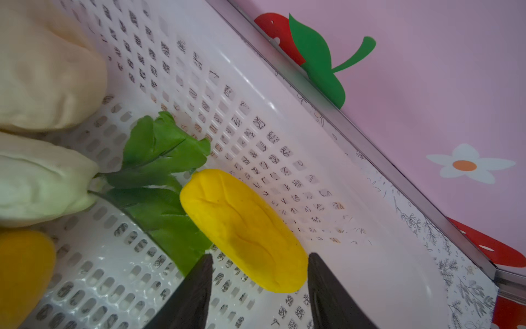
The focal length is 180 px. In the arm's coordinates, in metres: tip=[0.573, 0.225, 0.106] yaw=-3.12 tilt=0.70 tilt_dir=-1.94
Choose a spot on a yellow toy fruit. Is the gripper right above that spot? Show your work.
Yellow toy fruit: at (234, 217)
Spot straight below the gripper: (243, 248)
Offset right in the picture ≈ -0.008 m
Offset up in the picture ≈ 0.019 m
Picture right, in the arm's axes = (cos(yaw), sin(yaw)) = (cos(-3.12), sin(-3.12)) = (-1.000, -0.022)
Picture up, in the arm's axes = (-sin(yaw), cos(yaw)) = (0.022, -1.000)
Move = offset right · picture right + offset up · picture up = -0.008 · (-1.000, -0.022) + 0.019 · (0.022, -1.000) = (0.008, -0.019) m
Target = tip + move = (0.573, 0.225) + (0.008, -0.019) = (0.581, 0.206) m
Distance to move = √(0.008² + (-0.019)²) = 0.021 m
Lined up (within 0.02 m)? 0.021 ≥ 0.02, so no
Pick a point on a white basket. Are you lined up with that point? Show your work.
White basket: at (183, 66)
Spot straight below the gripper: (243, 248)
Offset right in the picture ≈ -0.043 m
Offset up in the picture ≈ 0.100 m
Picture right, in the arm's axes = (cos(yaw), sin(yaw)) = (cos(-3.12), sin(-3.12)) = (-1.000, -0.022)
Picture up, in the arm's axes = (-sin(yaw), cos(yaw)) = (0.022, -1.000)
Move = offset right · picture right + offset up · picture up = -0.043 · (-1.000, -0.022) + 0.100 · (0.022, -1.000) = (0.045, -0.099) m
Target = tip + move = (0.573, 0.225) + (0.045, -0.099) = (0.618, 0.126) m
Distance to move = √(0.045² + (-0.099)²) = 0.109 m
Lined up (within 0.02 m)? 0.109 ≥ 0.02, so no
